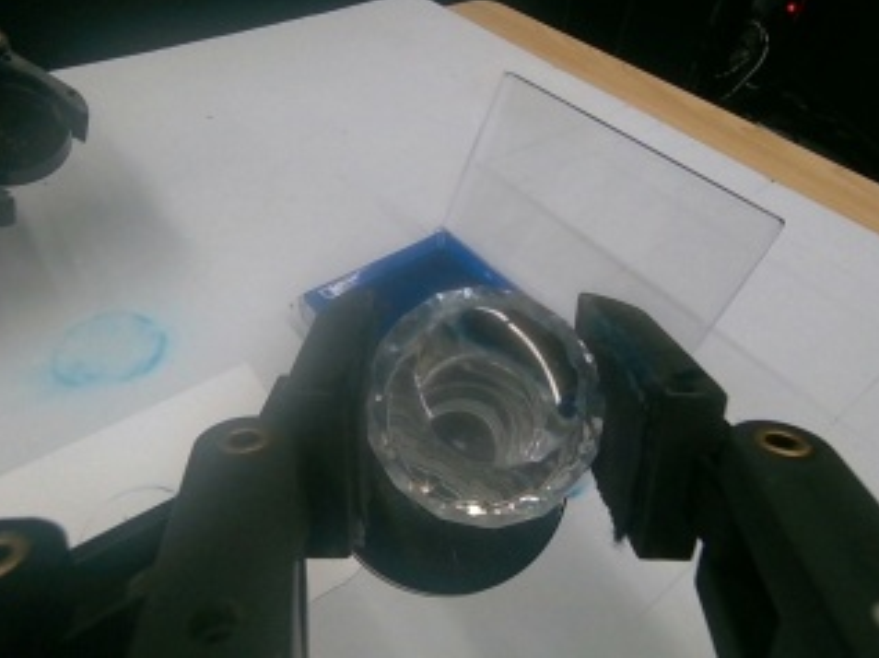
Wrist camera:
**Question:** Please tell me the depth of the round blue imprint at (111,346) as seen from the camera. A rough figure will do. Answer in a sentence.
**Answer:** The camera is 0.27m from the round blue imprint at (111,346).

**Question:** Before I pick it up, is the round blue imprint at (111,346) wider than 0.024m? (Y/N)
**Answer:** Y

